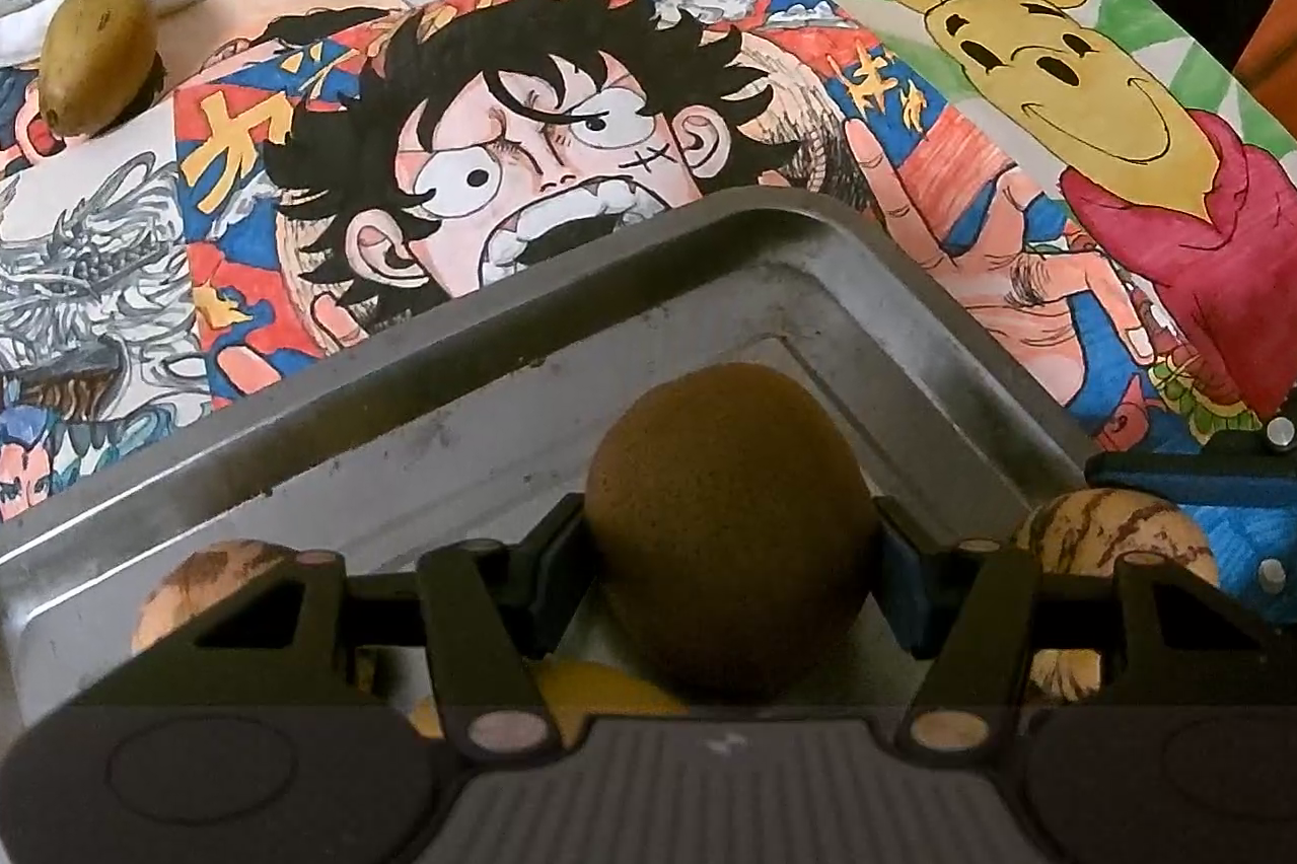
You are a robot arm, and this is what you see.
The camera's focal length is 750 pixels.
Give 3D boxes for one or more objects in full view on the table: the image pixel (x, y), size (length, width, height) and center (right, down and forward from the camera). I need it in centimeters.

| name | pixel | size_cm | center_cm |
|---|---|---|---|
| brown kiwi | [734, 526] | [6.1, 5.0, 4.9] | [1.4, 2.4, 15.3] |

